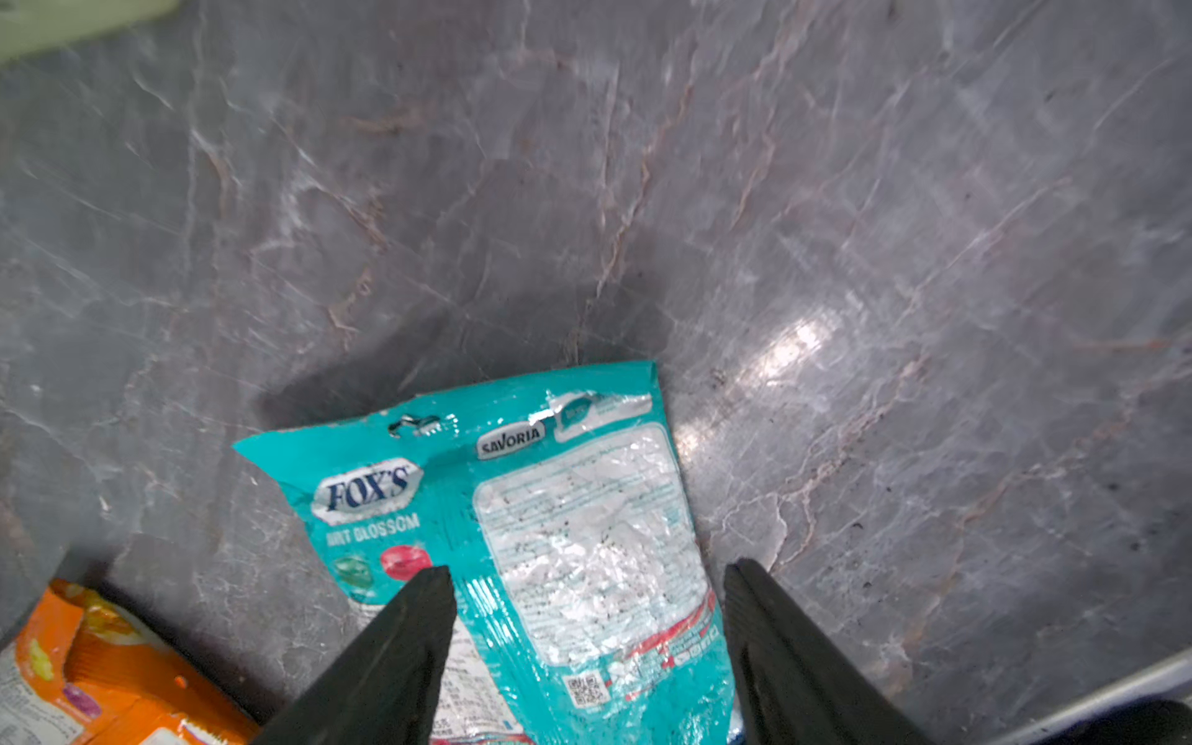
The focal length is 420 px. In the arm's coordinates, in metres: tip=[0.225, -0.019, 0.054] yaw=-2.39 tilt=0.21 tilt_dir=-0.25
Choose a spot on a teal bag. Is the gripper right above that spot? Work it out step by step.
Teal bag: pixel (567, 515)
Spot straight below the gripper: (600, 519)
Error right in the image ≈ -0.010 m
Error up in the image ≈ 0.001 m
Image right, in the arm's axes = (cos(yaw), sin(yaw)) = (cos(-2.39), sin(-2.39)) = (-0.731, -0.683)
Image up, in the arm's axes = (-sin(yaw), cos(yaw)) = (0.683, -0.731)
Move = error right × image right + error up × image up = -0.010 × (-0.731, -0.683) + 0.001 × (0.683, -0.731) = (0.008, 0.006) m
Target = tip + move = (0.225, -0.019) + (0.008, 0.006) = (0.233, -0.013) m
Length of the move = √(0.008² + 0.006²) = 0.010 m
Lined up (within 0.02 m)? 0.010 < 0.02, so yes
